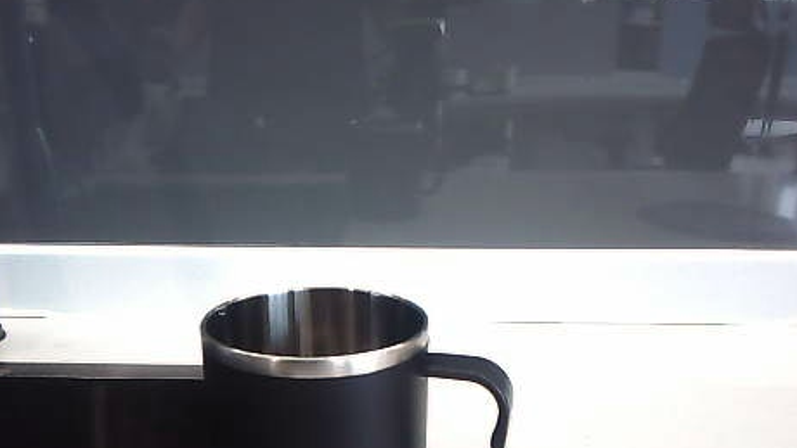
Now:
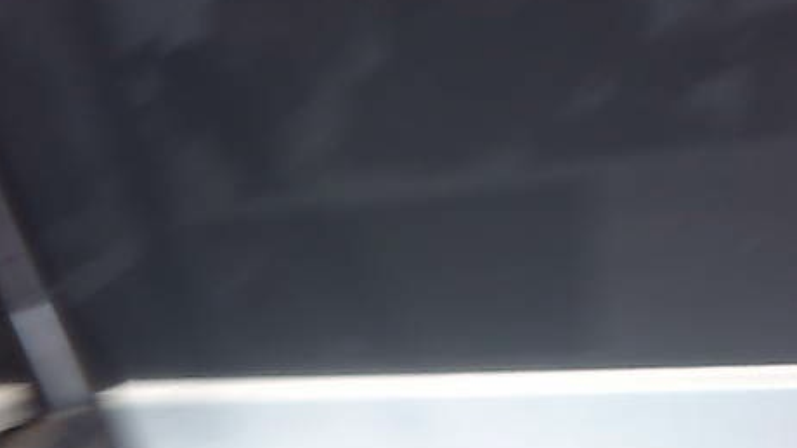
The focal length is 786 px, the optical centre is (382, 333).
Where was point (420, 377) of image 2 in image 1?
[206, 252]
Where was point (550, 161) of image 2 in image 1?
[301, 113]
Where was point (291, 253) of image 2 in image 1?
[125, 153]
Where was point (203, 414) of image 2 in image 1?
[41, 266]
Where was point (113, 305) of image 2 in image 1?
out of view
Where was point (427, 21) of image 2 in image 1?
[233, 13]
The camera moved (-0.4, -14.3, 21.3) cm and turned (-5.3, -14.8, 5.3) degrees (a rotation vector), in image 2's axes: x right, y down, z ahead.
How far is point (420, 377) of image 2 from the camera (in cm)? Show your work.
Match in image 1: (206, 252)
Lens distortion: small
Corrected for the turn = (206, 252) rotated by (5.3, 14.8, -5.3) degrees = (401, 187)
Parallax in y = 187 - 377 = -190 px
Pixels from centre = 187 - 333 = -146 px
Depth = (focal length × move down - pixels from centre × move ahead) / parallax = (786 × (-14.3) - (-146) × 21.3) / (-190) = (-11239.8 - (-3109.8)) / (-190) = -8130 / (-190) = 42.8 cm
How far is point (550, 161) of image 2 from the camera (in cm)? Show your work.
Match in image 1: (301, 113)
Lens distortion: small
Corrected for the turn = (301, 113) rotated by (5.3, 14.8, -5.3) degrees = (481, 30)
Parallax in y = 30 - 161 = -131 px
Pixels from centre = 30 - 333 = -303 px
Depth = (focal length × move down - pixels from centre × move ahead) / parallax = (786 × (-14.3) - (-303) × 21.3) / (-131) = (-11239.8 - (-6453.9)) / (-131) = -4785.9 / (-131) = 36.5 cm
